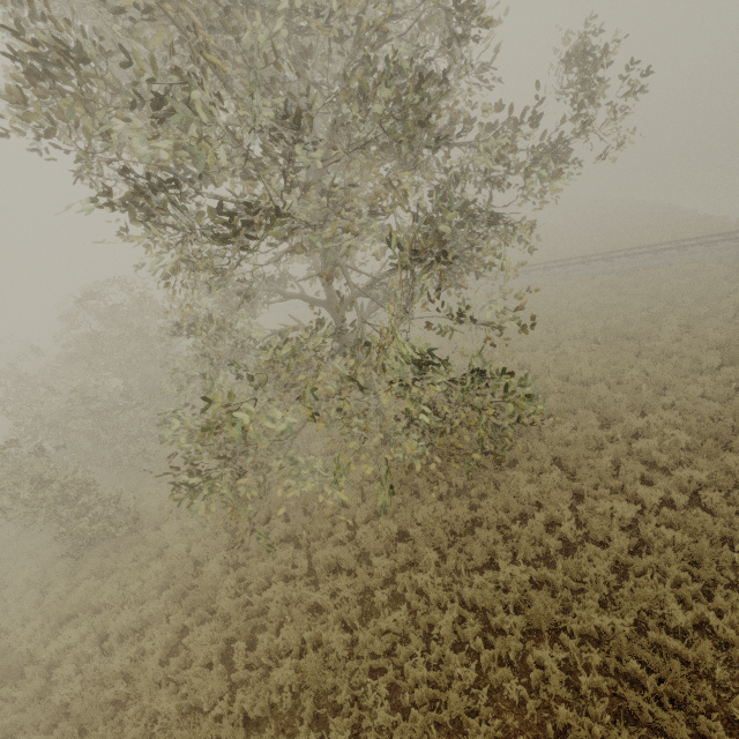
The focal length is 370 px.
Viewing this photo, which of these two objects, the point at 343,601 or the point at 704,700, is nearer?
the point at 704,700

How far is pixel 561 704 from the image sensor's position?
578 centimetres

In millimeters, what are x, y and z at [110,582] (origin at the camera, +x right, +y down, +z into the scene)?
(-7388, 6072, 10531)

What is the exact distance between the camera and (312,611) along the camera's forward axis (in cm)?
840

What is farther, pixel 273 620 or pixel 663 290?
pixel 663 290

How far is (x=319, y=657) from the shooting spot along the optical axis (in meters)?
7.05

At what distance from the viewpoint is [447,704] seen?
241 inches

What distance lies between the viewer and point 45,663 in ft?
28.9

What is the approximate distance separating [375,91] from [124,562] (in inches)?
530

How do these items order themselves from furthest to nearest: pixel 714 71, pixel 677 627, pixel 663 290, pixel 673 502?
1. pixel 714 71
2. pixel 663 290
3. pixel 673 502
4. pixel 677 627

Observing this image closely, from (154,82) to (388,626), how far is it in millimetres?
9084

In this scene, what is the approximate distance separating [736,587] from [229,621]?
33.2 ft

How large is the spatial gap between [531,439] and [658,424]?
328 cm

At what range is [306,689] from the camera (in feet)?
23.0

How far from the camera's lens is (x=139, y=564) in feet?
35.8

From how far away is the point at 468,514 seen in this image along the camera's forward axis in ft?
31.2

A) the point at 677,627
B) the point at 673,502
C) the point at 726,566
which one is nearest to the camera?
the point at 677,627

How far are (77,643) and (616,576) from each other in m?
12.0

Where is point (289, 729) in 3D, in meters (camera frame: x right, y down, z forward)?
(-1.40, 6.30, 6.47)

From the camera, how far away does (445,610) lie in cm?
767

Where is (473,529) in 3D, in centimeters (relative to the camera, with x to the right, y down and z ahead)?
(261, 400, 923)

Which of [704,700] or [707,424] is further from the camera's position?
[707,424]

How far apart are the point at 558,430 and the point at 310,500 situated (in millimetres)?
7784
